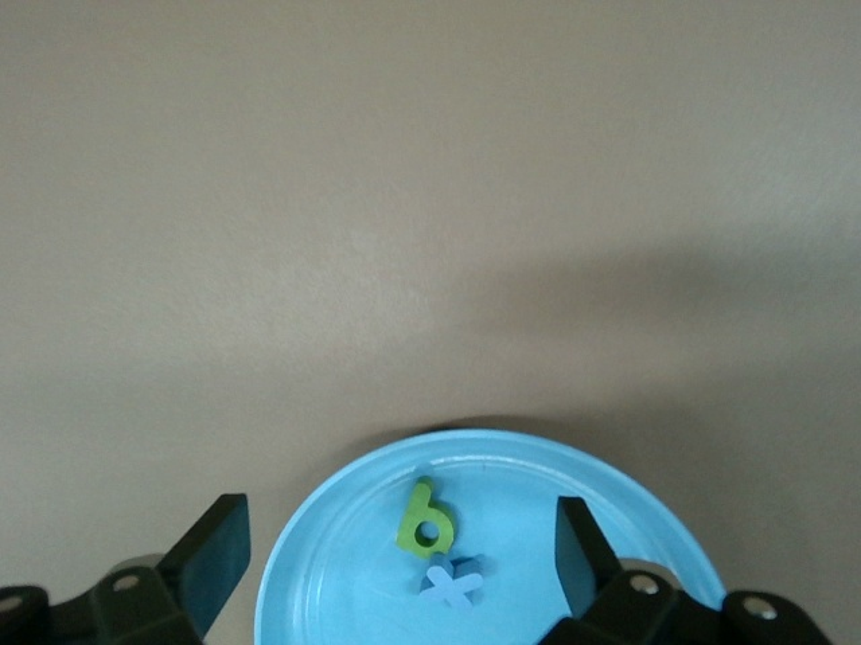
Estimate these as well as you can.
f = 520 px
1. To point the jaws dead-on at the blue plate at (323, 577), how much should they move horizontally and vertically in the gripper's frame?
Just 4.1 centimetres to the left and 5.8 centimetres down.
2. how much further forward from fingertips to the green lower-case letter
Around 6.0 centimetres forward.
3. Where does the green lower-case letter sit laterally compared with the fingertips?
Should be 0.6 centimetres to the right.
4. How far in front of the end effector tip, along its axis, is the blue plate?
Roughly 6.8 centimetres ahead of the tips.
